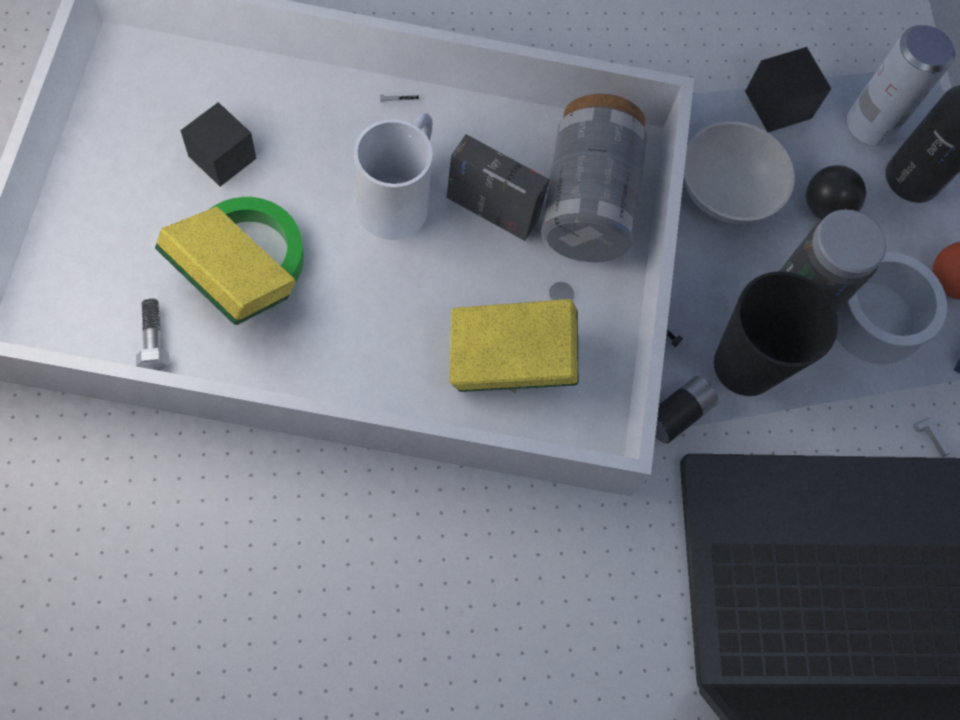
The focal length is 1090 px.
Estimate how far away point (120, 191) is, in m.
1.03
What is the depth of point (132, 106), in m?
1.07
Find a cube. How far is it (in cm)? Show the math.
Pixel: (219, 144)
Opposite edges: (198, 117), (239, 170)
Apparent size = √((239 - 198)² + (170 - 117)²) = 67 px
Physical size ≈ 6.1 cm
Distance = focal length × physical size / apparent size = 1090 × 6.1 / 67 = 99.2 cm
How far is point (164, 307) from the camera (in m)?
0.99
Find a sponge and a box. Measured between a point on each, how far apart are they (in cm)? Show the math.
Sponge: at (224, 265), depth ≈ 94.0 cm
Box: at (496, 187), depth ≈ 99.4 cm
Offset across the image ≈ 24.7 cm
Depth offset = 99.4 - 94.0 = 5.4 cm
Distance = √(offset across the image² + depth offset²) = √(24.7² + 5.4²) = 25.3 cm
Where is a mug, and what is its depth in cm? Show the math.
Pixel: (393, 163)
Opposite edges: (393, 119), (393, 239)
Apparent size = 239 - 119 = 120 px
Physical size ≈ 11.4 cm
Distance = focal length × physical size / apparent size = 1090 × 11.4 / 120 = 103.5 cm
